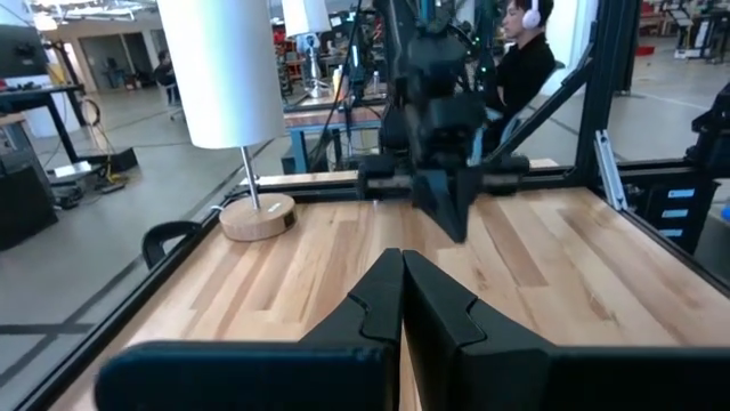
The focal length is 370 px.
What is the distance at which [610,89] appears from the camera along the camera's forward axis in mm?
633

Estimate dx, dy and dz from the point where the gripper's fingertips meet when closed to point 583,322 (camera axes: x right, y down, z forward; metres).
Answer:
(0.228, 0.106, 0.294)

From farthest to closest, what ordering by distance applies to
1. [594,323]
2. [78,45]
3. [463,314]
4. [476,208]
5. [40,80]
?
[78,45] > [40,80] > [476,208] > [594,323] > [463,314]

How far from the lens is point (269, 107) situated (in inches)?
23.17

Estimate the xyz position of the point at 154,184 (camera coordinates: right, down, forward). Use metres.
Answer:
(-2.151, -0.243, 3.712)

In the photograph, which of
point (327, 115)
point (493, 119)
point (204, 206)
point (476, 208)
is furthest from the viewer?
point (204, 206)

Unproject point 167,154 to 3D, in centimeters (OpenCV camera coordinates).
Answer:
(-254.3, -68.2, 466.7)

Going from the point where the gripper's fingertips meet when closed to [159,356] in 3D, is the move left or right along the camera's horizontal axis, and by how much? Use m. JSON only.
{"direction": "left", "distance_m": 0.030}

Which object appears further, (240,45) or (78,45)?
(78,45)

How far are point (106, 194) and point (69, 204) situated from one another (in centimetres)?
32.1

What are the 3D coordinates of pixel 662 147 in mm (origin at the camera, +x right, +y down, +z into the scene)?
(2389, -490, 2959)

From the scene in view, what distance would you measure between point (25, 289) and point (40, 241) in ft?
2.453

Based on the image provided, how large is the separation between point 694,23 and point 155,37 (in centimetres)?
722.9

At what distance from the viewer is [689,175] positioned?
686 millimetres

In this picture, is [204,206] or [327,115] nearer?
[327,115]

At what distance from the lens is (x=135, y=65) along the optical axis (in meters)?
5.051

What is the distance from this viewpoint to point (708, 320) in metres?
0.388

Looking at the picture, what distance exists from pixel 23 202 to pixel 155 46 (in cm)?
308.2

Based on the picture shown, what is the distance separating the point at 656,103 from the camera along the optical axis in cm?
420.8

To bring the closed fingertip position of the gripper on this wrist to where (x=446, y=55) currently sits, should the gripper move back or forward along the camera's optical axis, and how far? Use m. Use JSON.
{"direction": "forward", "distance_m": 0.276}

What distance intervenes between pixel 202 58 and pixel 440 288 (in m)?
0.553

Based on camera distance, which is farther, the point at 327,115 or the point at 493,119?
the point at 493,119

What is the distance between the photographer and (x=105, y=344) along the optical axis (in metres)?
0.439

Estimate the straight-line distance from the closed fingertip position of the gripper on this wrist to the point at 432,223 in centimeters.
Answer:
54.4

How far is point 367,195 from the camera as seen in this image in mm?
422

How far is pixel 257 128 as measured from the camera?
0.579m

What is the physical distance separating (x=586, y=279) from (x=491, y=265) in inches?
4.65
